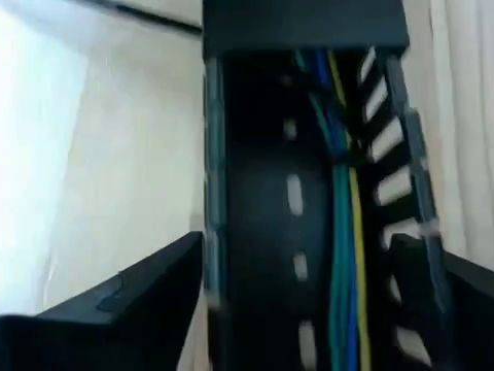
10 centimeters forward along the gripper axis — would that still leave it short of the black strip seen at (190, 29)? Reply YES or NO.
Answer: NO
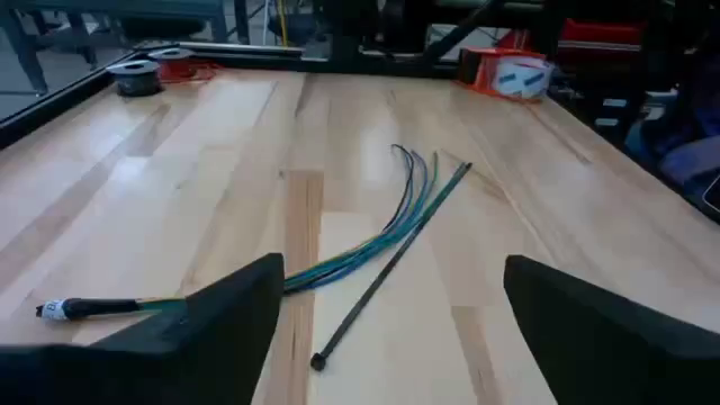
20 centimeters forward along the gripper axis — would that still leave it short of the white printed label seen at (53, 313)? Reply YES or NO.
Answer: NO
